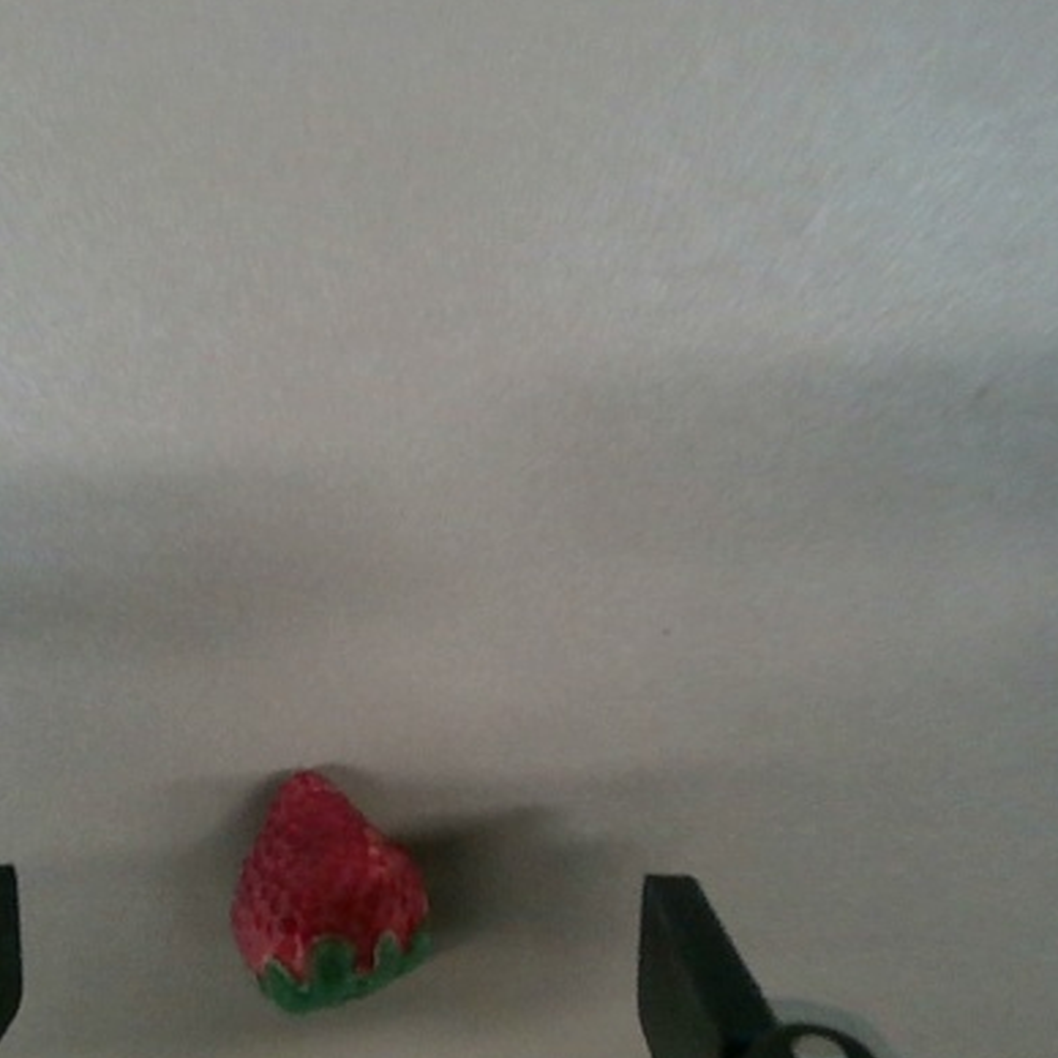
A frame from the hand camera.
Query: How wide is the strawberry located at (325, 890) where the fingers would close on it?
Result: I'd estimate 3.1cm.
